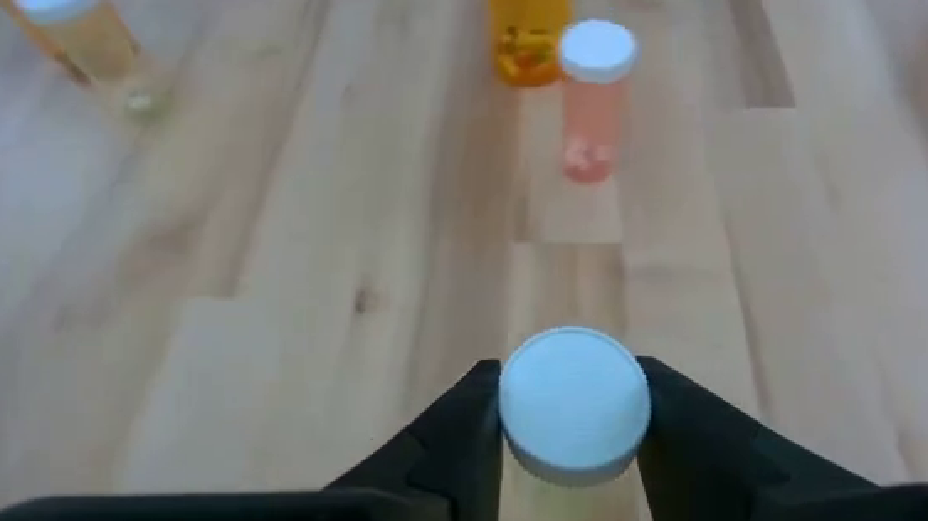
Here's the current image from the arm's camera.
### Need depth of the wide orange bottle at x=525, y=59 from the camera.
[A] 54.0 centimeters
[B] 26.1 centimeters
[B]

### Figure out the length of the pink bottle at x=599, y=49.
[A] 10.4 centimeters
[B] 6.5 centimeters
[B]

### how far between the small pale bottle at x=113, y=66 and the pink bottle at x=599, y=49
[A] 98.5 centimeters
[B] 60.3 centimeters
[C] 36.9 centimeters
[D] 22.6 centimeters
[D]

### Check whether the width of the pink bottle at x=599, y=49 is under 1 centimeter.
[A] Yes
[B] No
[B]

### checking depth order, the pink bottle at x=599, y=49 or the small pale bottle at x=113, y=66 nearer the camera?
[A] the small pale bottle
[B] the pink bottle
[B]

